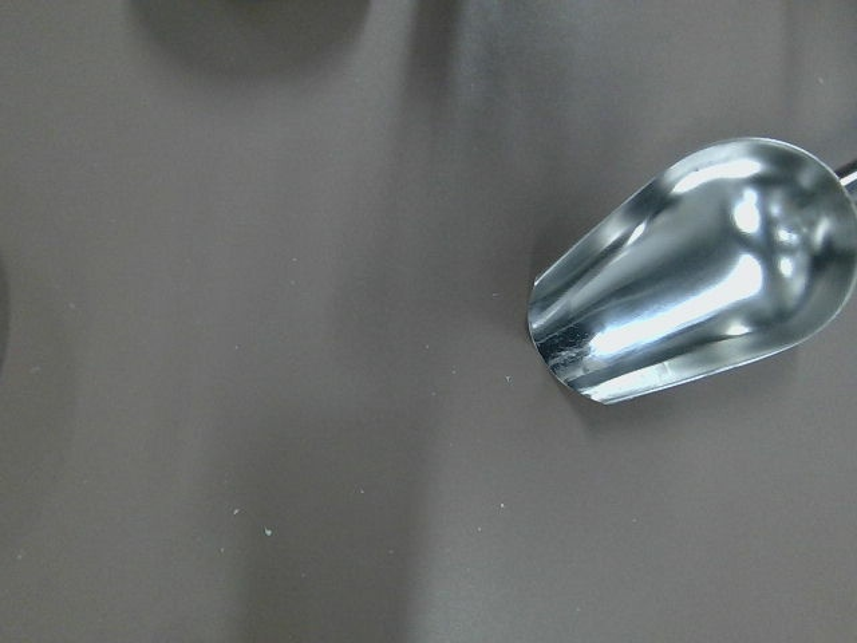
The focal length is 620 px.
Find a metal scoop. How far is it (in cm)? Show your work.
Position in the image: (695, 268)
Opposite edges: (666, 168), (733, 369)
Size in pixels = √((733 - 666)² + (369 - 168)²) = 212 px
Physical size ≈ 9.9 cm
Distance = focal length · physical size / size in pixels = 620 · 9.9 / 212 = 29.0 cm
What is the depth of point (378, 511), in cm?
31.1
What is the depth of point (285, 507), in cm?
31.3
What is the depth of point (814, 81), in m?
0.32
